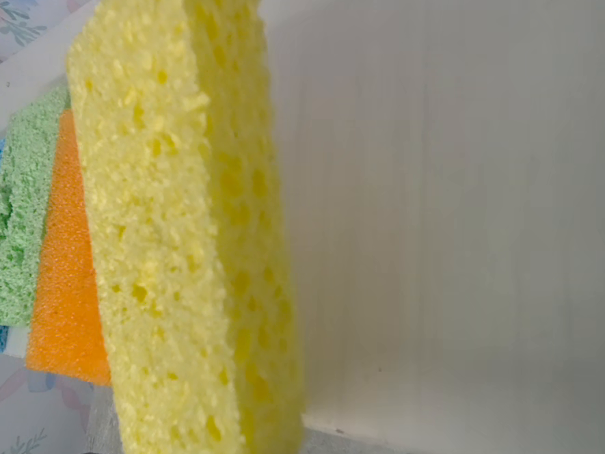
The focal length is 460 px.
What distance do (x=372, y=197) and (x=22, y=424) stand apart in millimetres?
807

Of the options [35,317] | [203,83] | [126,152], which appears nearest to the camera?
[203,83]

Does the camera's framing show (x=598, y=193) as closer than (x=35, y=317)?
Yes

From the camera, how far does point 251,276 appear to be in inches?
3.35

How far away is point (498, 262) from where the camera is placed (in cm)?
11.4

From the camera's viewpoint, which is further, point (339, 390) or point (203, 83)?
point (339, 390)

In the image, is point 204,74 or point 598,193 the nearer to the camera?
point 204,74

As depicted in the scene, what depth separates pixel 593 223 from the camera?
10.5cm

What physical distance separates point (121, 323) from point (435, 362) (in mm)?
79

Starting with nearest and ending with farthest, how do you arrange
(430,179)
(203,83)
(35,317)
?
(203,83) < (430,179) < (35,317)

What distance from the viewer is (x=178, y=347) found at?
0.308ft

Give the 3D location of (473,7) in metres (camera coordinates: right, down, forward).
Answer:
(0.045, -0.055, 0.132)

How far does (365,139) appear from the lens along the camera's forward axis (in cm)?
14.3

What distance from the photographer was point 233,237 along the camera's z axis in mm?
83

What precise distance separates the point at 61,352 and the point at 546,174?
0.177 meters

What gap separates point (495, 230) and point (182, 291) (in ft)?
0.248

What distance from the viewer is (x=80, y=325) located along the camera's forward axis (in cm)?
17.3

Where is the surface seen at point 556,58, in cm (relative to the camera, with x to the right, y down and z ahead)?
(5.9, -3.7, 11.7)

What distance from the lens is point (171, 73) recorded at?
8.6cm

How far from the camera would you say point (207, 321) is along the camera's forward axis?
85 mm

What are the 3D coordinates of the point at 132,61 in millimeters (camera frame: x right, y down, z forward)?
(-37, -33, 96)

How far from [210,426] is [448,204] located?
0.078 metres

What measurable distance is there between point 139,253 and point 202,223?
0.028m
